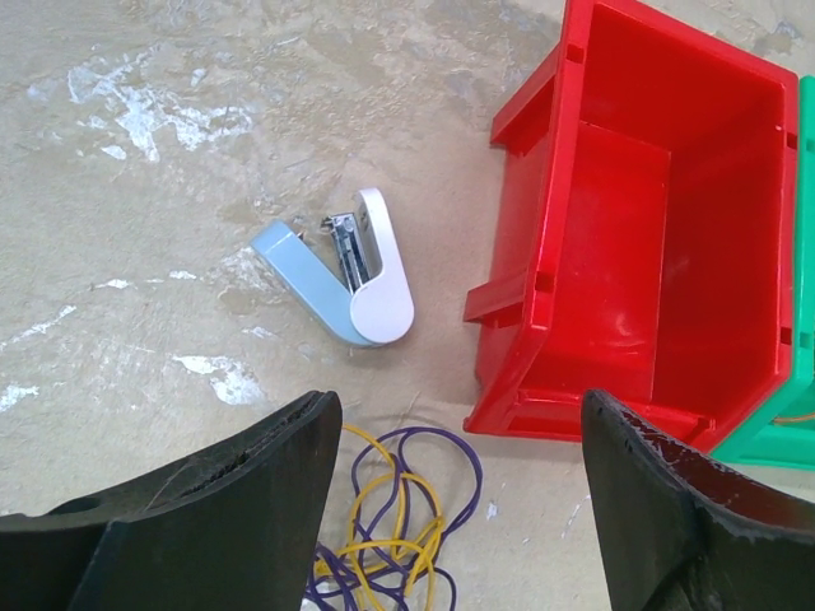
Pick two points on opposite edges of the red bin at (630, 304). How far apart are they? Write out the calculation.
Physical span ≈ 12.8 cm
Edge pixels: (500, 213), (791, 234)
Span in the image = √((791 - 500)² + (234 - 213)²) = 292 px
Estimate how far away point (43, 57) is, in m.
0.21
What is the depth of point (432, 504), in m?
0.24
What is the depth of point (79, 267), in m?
0.21
